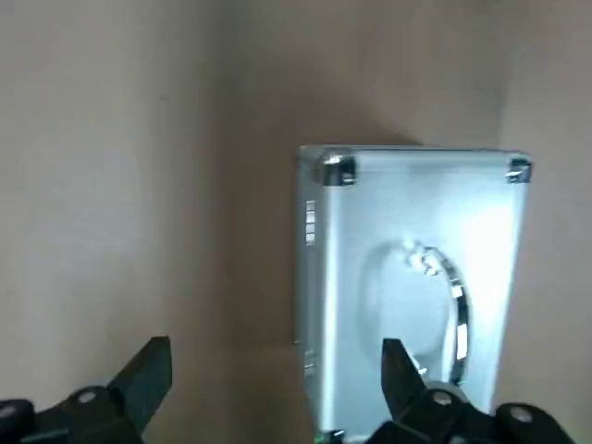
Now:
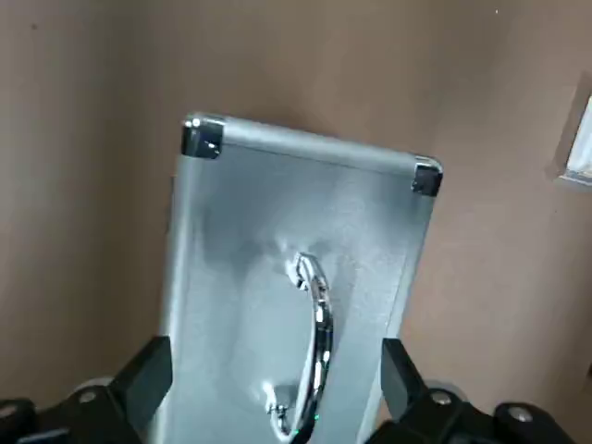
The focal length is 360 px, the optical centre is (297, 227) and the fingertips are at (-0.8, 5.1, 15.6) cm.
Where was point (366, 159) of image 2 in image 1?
[468, 163]
